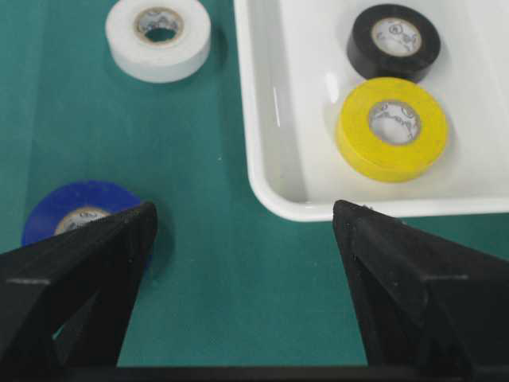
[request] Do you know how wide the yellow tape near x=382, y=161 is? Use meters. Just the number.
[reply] 0.072
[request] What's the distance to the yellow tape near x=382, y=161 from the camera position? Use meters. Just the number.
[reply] 0.340
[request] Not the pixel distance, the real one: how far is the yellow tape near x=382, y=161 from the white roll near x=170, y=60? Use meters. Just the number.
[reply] 0.164
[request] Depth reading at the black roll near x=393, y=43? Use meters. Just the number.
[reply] 0.406
